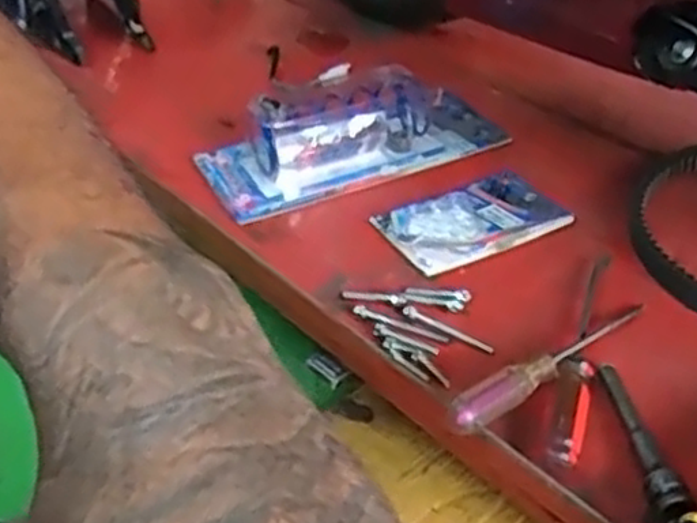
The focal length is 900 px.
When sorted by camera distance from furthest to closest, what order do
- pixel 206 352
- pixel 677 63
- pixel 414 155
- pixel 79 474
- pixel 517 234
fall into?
pixel 414 155, pixel 517 234, pixel 677 63, pixel 206 352, pixel 79 474

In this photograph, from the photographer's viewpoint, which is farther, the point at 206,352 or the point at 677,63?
the point at 677,63

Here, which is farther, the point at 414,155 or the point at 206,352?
the point at 414,155

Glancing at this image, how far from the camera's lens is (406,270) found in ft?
2.269

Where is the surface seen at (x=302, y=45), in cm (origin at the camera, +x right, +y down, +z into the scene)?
(-5.1, -25.4, 107.3)

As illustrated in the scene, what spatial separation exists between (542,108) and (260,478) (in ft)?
2.519

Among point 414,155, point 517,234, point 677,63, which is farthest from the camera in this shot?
point 414,155

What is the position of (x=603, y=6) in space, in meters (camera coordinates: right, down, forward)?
(0.164, -0.164, 0.560)

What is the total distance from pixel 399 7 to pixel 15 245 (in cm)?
88.1

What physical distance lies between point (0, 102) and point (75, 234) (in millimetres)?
72

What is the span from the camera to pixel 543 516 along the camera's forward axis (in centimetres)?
51.3

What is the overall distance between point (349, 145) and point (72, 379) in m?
0.609

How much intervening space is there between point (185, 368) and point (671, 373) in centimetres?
43.1

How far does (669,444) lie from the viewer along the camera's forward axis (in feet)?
1.639

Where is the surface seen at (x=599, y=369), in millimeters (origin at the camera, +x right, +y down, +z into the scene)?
(161, 69, 564)

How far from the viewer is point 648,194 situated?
0.713 m

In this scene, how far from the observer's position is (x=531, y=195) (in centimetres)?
75.0

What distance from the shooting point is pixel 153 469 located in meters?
0.197

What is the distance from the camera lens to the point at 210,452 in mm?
201

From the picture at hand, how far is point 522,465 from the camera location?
19.48 inches

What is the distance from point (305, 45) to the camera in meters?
1.076

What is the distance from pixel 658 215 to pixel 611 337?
0.522ft

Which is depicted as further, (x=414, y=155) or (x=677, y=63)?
(x=414, y=155)
